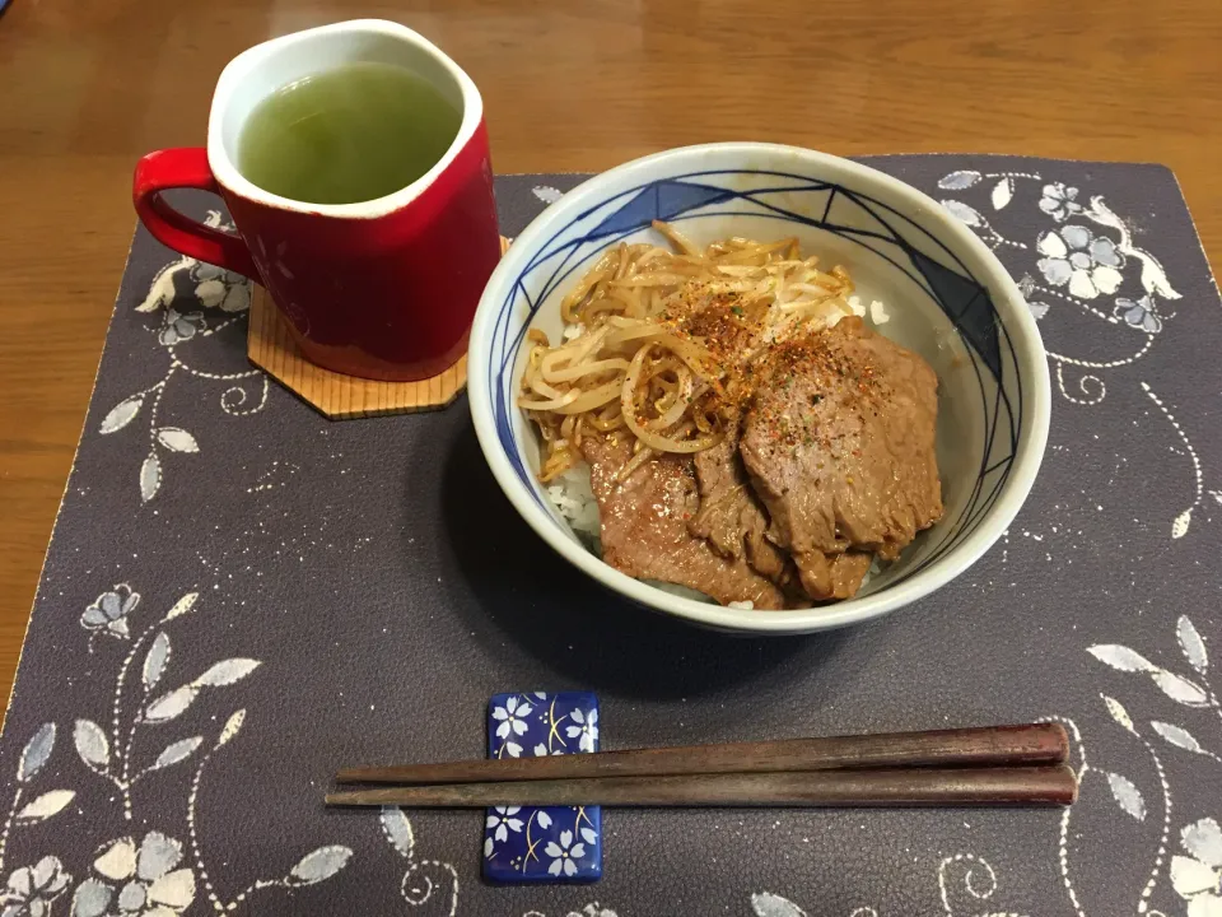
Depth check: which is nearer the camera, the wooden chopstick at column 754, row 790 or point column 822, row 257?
wooden chopstick at column 754, row 790

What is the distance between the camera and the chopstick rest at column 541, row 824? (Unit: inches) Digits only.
11

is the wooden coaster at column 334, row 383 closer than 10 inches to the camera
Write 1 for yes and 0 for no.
0

